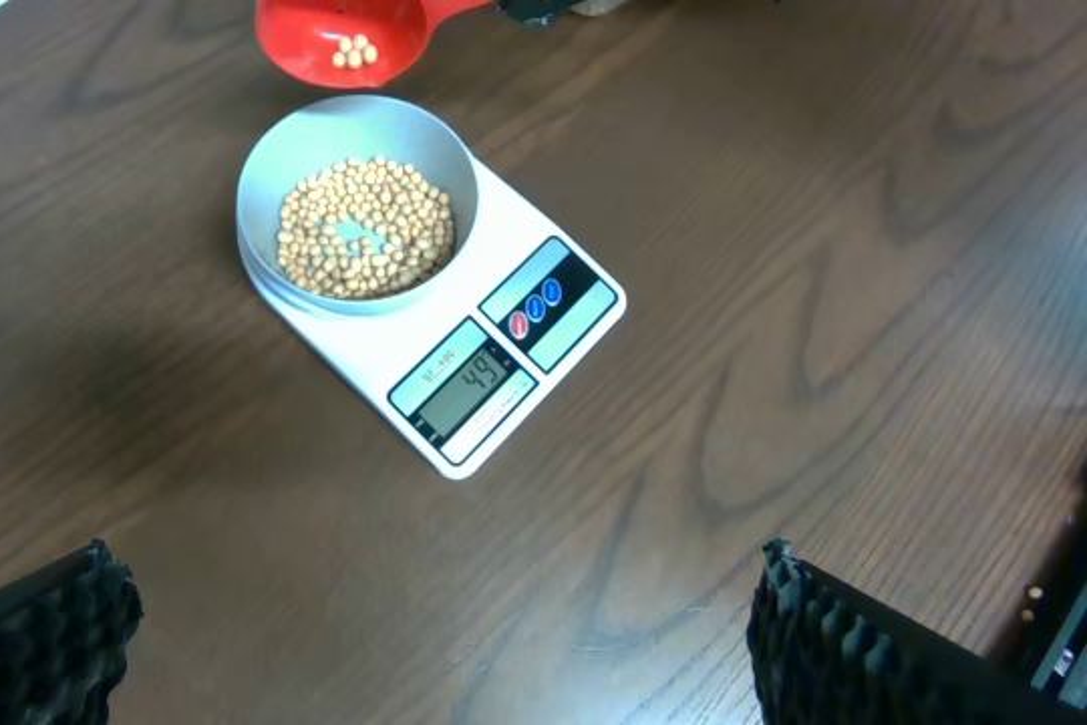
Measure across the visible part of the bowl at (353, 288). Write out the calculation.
True span ≈ 12.0 cm
Edges: (238, 204), (476, 204)
Apparent span = 476 - 238 = 238 px
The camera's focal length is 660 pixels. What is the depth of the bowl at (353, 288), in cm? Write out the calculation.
Depth = focal length × true span / apparent span = 660 × 12.0 / 238 = 33.3 cm
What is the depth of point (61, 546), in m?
0.34
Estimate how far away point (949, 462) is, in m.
0.38
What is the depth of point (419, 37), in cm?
25.2
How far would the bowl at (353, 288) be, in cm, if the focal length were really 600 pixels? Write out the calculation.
Depth = focal length × true span / apparent span = 600 × 12.0 / 238 = 30.3 cm
